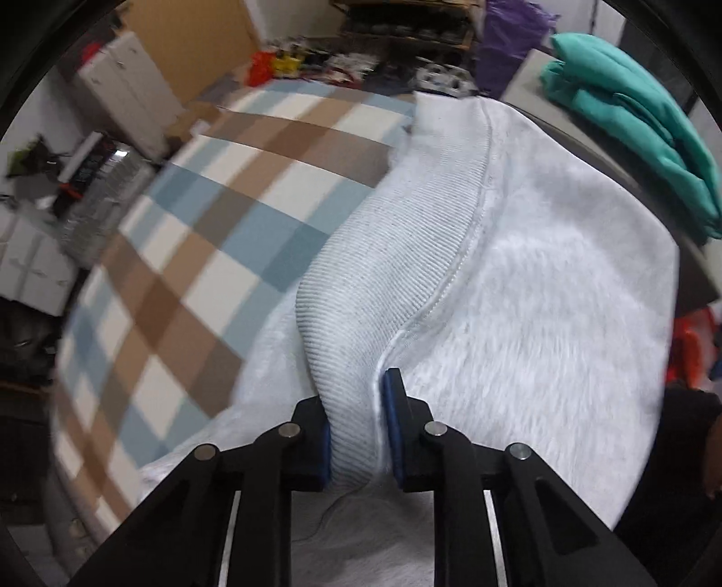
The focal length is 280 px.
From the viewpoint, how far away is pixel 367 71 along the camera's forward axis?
921mm

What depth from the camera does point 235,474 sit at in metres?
0.063

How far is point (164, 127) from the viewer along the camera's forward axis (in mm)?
871

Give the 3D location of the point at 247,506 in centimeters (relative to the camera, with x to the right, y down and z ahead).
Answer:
(-2.6, 4.6, 4.8)

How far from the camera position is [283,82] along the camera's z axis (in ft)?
1.404

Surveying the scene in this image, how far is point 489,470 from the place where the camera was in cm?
6.4

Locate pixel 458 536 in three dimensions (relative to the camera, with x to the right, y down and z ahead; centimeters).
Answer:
(2.0, 4.7, 4.0)

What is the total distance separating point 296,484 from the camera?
0.066 metres

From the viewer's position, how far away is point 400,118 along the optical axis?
13.18 inches

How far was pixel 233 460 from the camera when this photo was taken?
6.7 centimetres

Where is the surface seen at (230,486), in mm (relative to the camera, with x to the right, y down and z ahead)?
(-39, 53, 64)

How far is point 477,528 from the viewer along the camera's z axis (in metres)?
0.041
